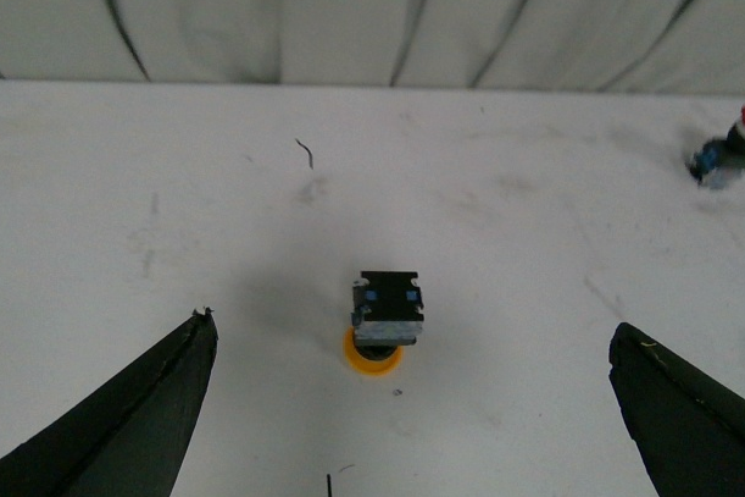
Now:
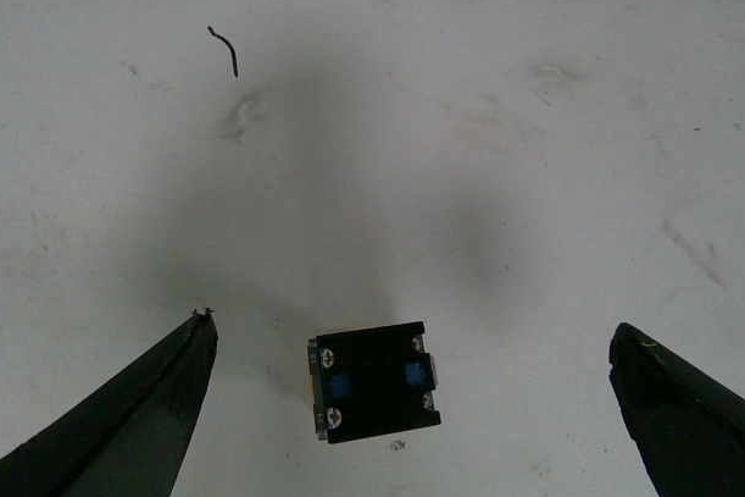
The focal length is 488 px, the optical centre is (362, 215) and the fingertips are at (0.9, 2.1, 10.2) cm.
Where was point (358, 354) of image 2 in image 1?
[382, 282]
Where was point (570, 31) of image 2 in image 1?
[524, 161]
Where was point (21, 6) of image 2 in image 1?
[188, 119]
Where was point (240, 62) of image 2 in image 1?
[314, 160]
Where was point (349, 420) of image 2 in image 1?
[374, 311]
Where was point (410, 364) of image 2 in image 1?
[409, 291]
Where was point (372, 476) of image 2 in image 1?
[379, 409]
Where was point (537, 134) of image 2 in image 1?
[500, 219]
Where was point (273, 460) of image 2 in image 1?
[315, 389]
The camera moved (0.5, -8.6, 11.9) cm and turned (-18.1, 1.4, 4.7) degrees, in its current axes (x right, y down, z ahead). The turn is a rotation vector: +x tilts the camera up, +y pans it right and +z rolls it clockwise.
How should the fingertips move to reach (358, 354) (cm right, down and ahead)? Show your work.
Match in image 1: (382, 282)
Lens distortion: small
Without the rotation = (382, 282) rotated by (18.1, -1.4, -4.7) degrees = (369, 125)
Parallax in y = 125 - 354 = -229 px
Pixels from centre = 125 - 215 = -90 px
Depth = (focal length * move down - pixels from centre * move ahead) / parallax = (488 * (-8.6) - (-90) * 11.9) / (-229) = (-4196.8 - (-1071)) / (-229) = -3125.8 / (-229) = 13.6 cm
Right of the camera = (x - centre x) * depth / focal length = (358 - 362) * 13.6 / 488 = -0.1 cm
Down from the camera = (y - centre y) * depth / focal length = (354 - 215) * 13.6 / 488 = 3.9 cm
From the fingertips = (right, down, depth) - fingertips = (-0.1, 3.9, 13.6) - (0.9, 2.1, 10.2) = (-1.0, 1.8, 3.4) cm
Between the fingers? no
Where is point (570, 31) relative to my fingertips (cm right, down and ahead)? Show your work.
Match in image 1: (524, 161)
Lens distortion: small
Without the rotation = (524, 161) rotated by (18.1, -1.4, -4.7) degrees = (513, -20)
Parallax in x = 513 - 570 = -57 px
Pixels from centre = 513 - 362 = 151 px
Depth = (focal length * move right - pixels from centre * move ahead) / parallax = (488 * 0.5 - 151 * 11.9) / (-57) = (244 - 1796.9) / (-57) = -1552.9 / (-57) = 27.2 cm
Right of the camera ~ 11.7 cm
Down from the camera ~ -10.4 cm
From the fingertips = (right, down, depth) - fingertips = (11.7, -10.4, 27.2) - (0.9, 2.1, 10.2) = (10.8, -12.5, 17.0) cm
Between the fingers? no
